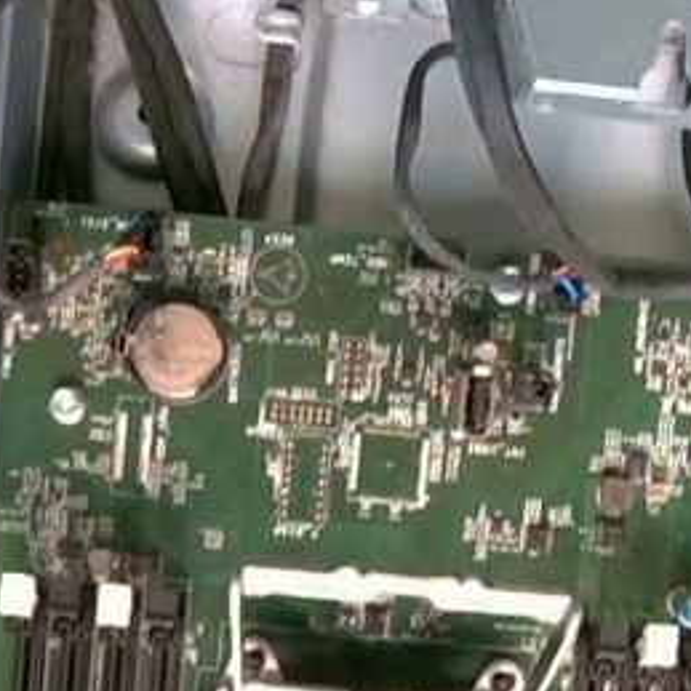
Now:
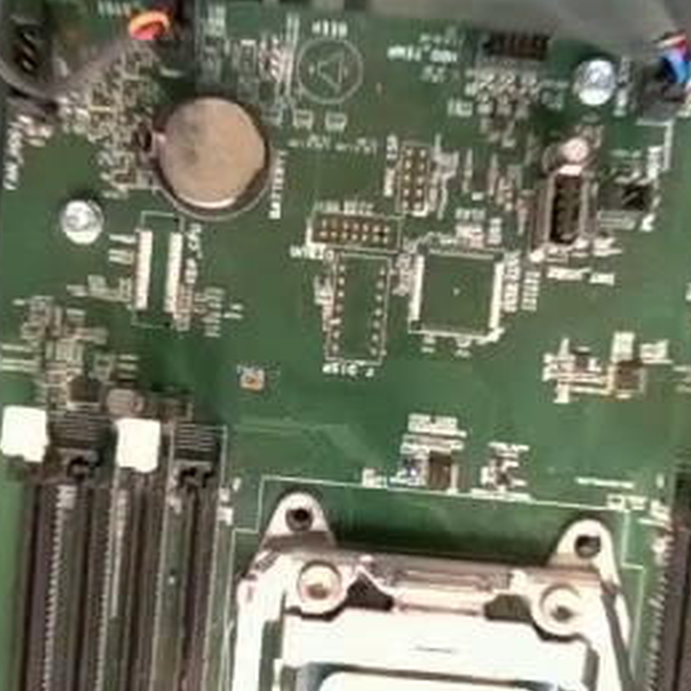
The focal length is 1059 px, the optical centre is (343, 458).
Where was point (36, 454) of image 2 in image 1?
[26, 611]
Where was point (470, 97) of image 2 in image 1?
[401, 297]
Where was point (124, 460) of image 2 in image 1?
[101, 618]
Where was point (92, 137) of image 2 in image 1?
[75, 332]
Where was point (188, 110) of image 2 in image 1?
[156, 314]
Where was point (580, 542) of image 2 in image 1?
[496, 679]
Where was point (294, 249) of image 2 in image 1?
[249, 429]
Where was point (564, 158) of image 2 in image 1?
[478, 358]
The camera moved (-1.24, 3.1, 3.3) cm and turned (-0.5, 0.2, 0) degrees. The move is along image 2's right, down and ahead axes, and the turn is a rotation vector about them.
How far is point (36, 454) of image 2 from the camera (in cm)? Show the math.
In image 1: (26, 611)
Lens distortion: small
With the camera's turn undone = (26, 611) rotated by (0.5, -0.2, 0) degrees = (22, 602)
Parallax in y = 602 - 454 = 148 px
Pixels from centre = 602 - 458 = 144 px
Depth = (focal length × move down - pixels from centre × move ahead) / parallax = (1059 × 3.1 - 144 × 3.3) / 148 = (3282.9 - 475.2) / 148 = 2807.7 / 148 = 19.0 cm
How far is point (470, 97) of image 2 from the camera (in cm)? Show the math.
In image 1: (401, 297)
Lens distortion: small
With the camera's turn undone = (401, 297) rotated by (0.5, -0.2, 0) degrees = (397, 288)
Parallax in y = 288 - 97 = 191 px
Pixels from centre = 288 - 458 = -170 px
Depth = (focal length × move down - pixels from centre × move ahead) / parallax = (1059 × 3.1 - (-170) × 3.3) / 191 = (3282.9 - (-561)) / 191 = 3843.9 / 191 = 20.1 cm
